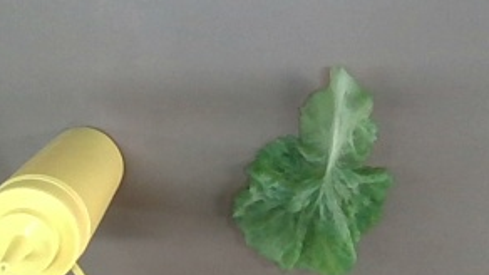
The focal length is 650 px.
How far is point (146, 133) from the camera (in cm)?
52.6
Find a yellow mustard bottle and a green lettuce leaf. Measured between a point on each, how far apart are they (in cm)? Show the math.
Yellow mustard bottle: pixel (39, 218), depth ≈ 36.1 cm
Green lettuce leaf: pixel (310, 200), depth ≈ 51.7 cm
Difference in the image plane ≈ 17.4 cm
Depth difference = 51.7 - 36.1 = 15.6 cm
Distance = sqrt(difference in the image plane^2 + depth difference^2) = sqrt(17.4^2 + 15.6^2) = 23.4 cm
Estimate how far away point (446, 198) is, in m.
0.533
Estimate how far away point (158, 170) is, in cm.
53.3
